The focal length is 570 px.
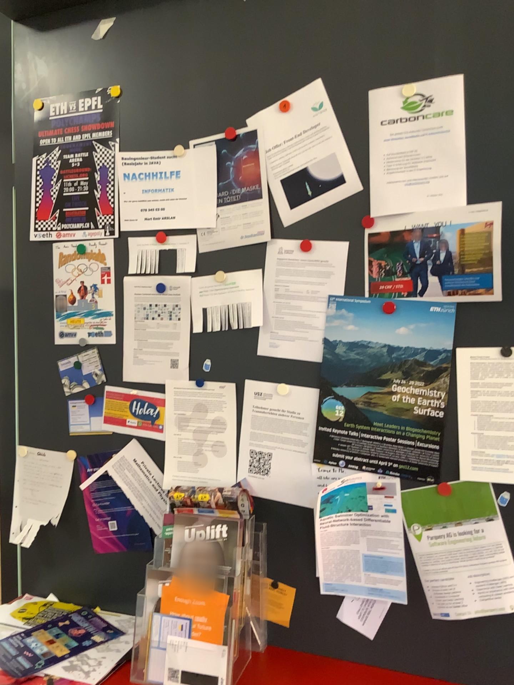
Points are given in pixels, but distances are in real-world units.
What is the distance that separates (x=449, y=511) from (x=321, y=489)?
11.7 inches

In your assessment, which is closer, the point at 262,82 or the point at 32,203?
the point at 262,82

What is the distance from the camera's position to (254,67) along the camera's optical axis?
145 cm

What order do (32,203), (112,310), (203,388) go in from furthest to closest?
1. (32,203)
2. (112,310)
3. (203,388)

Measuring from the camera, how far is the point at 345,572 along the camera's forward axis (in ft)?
4.52

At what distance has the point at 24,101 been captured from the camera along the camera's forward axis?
2094mm

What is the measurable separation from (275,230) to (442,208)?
40 cm

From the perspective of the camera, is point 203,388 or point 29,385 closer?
point 203,388

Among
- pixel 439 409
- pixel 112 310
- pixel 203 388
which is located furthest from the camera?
pixel 112 310

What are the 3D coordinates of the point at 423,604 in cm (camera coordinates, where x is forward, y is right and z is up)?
(131, 38, -62)

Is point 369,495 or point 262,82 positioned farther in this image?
point 262,82

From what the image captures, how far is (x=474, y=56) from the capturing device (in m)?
1.26

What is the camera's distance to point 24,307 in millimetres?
2240

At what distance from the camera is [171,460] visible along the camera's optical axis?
5.11 feet

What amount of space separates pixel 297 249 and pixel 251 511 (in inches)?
26.9

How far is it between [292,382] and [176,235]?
1.65 feet

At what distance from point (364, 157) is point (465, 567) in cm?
97

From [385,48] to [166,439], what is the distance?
1.12 meters

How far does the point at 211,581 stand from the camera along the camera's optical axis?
4.39 feet

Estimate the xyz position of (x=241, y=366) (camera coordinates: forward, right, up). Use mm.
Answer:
(1474, -39, -82)

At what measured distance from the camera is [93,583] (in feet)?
5.42

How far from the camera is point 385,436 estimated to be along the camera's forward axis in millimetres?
1345

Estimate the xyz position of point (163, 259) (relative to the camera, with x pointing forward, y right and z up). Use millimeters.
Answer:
(1553, -252, 205)
